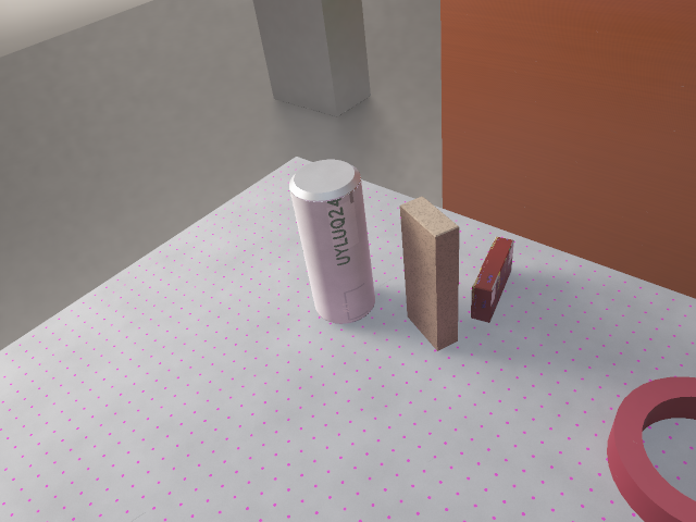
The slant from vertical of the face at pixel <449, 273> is 0°.
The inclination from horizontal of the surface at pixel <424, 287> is 90°.
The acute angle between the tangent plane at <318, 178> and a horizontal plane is 0°.
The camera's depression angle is 40°.
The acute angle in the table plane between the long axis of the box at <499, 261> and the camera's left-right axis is 63°.
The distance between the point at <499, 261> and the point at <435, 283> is 0.09 m.
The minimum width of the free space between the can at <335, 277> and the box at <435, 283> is 0.03 m.
